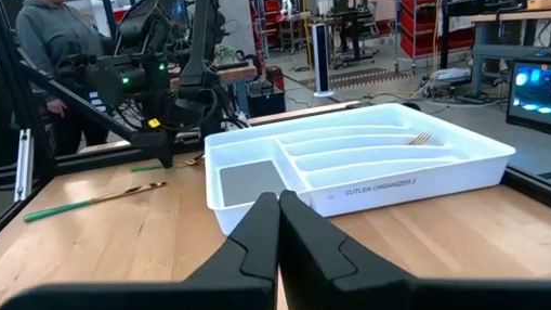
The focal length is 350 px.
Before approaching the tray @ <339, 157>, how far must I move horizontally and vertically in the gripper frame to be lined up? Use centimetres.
13.2 cm to the right, then 13.6 cm down.
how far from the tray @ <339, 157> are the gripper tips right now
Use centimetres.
Approximately 43.9 cm.
